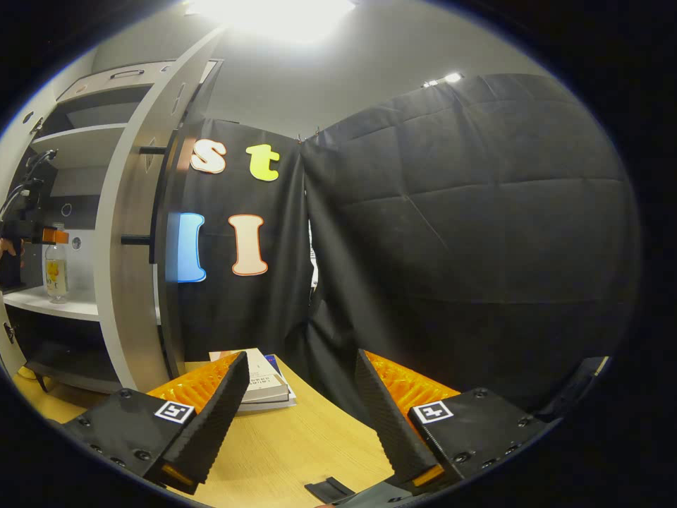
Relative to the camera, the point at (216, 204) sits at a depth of 0.87 meters.
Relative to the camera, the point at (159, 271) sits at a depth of 0.30 meters.
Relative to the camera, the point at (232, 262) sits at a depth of 0.90 meters.
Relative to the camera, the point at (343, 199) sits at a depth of 0.95 meters.
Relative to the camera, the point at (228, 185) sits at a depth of 0.92 meters.
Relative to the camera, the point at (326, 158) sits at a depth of 1.06 meters.
